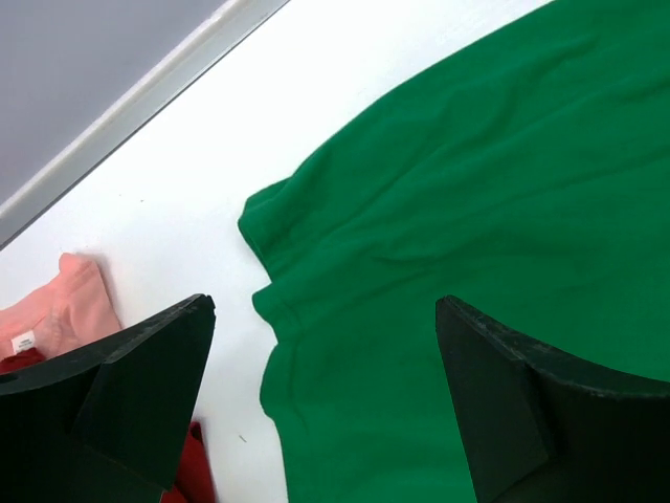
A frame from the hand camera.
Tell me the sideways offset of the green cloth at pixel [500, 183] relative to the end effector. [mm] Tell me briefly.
My estimate is 102mm to the right.

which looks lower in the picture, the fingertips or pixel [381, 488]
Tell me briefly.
Pixel [381, 488] is lower in the picture.

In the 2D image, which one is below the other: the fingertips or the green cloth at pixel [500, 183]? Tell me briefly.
The fingertips appear below the green cloth at pixel [500, 183] in the 2D image.

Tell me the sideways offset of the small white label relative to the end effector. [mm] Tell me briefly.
My estimate is 256mm to the left.

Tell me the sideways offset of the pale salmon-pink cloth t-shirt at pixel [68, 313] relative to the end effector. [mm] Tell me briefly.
My estimate is 191mm to the left.

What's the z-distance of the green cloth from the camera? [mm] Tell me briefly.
Its depth is about 239mm.

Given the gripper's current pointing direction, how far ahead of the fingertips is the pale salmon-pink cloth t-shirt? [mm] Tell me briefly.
About 74mm.

